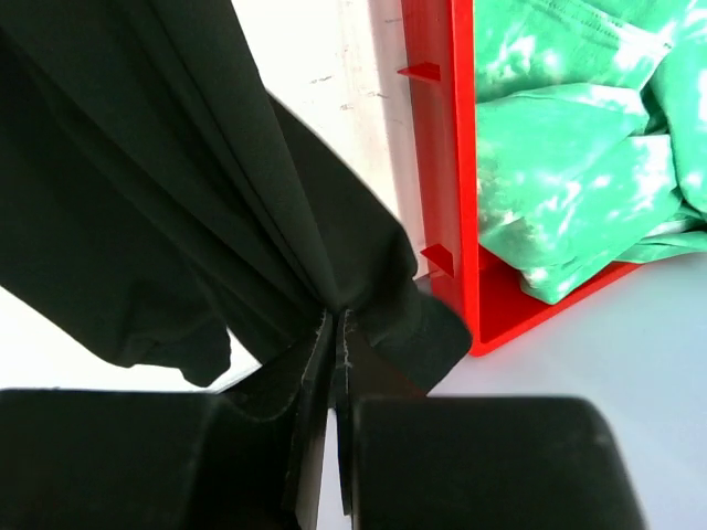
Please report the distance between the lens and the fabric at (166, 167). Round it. 18 centimeters.
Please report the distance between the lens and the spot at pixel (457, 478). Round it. 3 centimeters.
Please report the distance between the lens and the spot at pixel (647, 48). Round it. 29 centimeters.
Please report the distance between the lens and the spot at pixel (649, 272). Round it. 40 centimeters.
